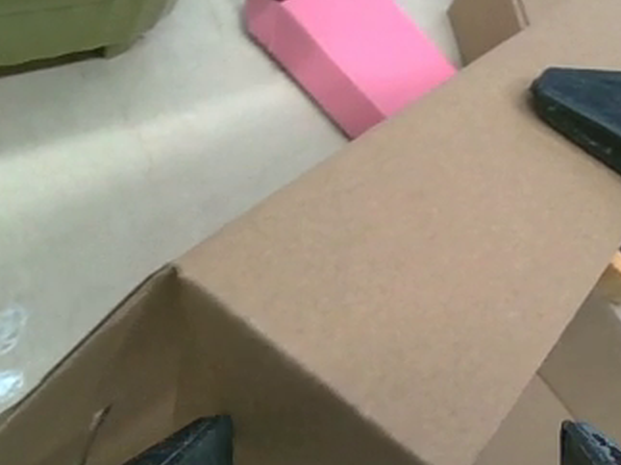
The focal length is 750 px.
[request] Would you say the surface at x=177, y=241 is behind the surface at x=381, y=35, depth-wise, from the camera's view?
[1] No
[2] Yes
[reply] [1] No
[request] Tell me which of the surface at x=541, y=404 and the surface at x=298, y=379 is more distant from the lens.
[1] the surface at x=298, y=379
[2] the surface at x=541, y=404
[reply] [2] the surface at x=541, y=404
[request] What's the range from the camera to the surface at x=277, y=135?
[1] 3.4 in
[2] 36.2 in
[3] 7.5 in
[4] 16.5 in
[reply] [4] 16.5 in
[request] Distance, the surface at x=381, y=35 to the surface at x=177, y=241?
[1] 5.2 in
[2] 7.3 in
[reply] [2] 7.3 in
[request] What distance is the surface at x=360, y=291 from the camera at?
[1] 3.1 in
[2] 5.5 in
[reply] [2] 5.5 in
[request] Can you tell how far the surface at x=454, y=102 is from the camera?
[1] 14.5 in
[2] 7.3 in
[3] 3.7 in
[reply] [2] 7.3 in
